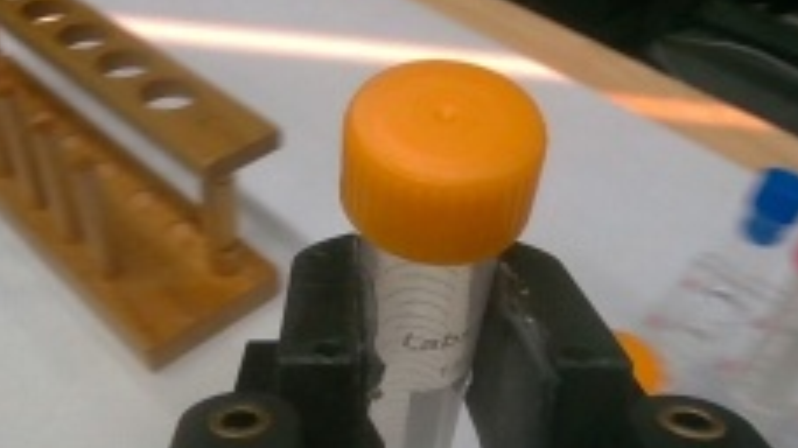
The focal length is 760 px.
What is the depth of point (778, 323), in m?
0.206
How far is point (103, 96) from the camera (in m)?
0.290
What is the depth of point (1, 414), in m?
0.281
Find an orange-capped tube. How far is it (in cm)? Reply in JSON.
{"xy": [446, 131], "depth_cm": 6.6}
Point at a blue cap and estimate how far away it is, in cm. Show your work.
Position in the image: (782, 201)
Opposite edges: (759, 243), (795, 171)
Span in pixels = √((795 − 759)² + (243 − 171)²) = 80 px
Physical span ≈ 2.3 cm
Distance = focal length × physical span ÷ span in pixels = 760 × 2.3 ÷ 80 = 21.8 cm
